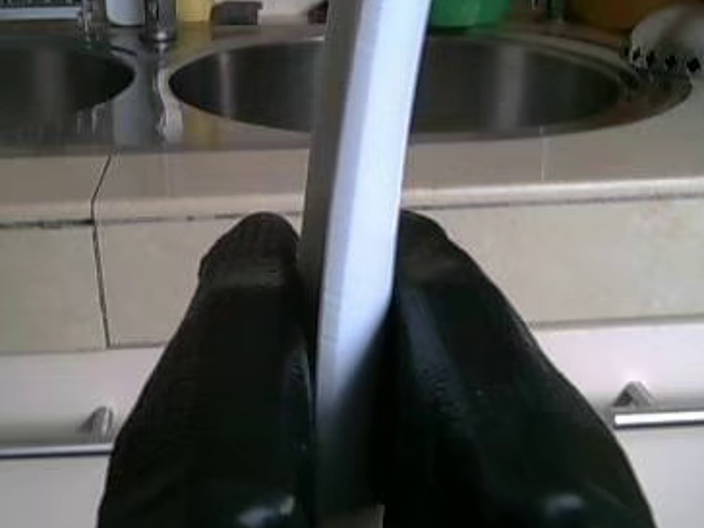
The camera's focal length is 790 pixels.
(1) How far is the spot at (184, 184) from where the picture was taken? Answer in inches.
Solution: Depth: 14.9 inches.
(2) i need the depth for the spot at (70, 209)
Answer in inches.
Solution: The camera is 14.0 inches from the spot at (70, 209).
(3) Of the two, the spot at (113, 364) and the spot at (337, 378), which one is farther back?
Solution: The spot at (113, 364) is the farther one.
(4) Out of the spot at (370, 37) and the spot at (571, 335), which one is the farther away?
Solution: The spot at (571, 335) is the more distant one.
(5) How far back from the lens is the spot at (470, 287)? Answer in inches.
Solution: Looks like 2.9 inches.
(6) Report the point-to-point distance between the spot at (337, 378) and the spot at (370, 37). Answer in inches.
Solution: My estimate is 1.2 inches.
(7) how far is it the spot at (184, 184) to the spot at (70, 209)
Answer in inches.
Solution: 2.2 inches or so.
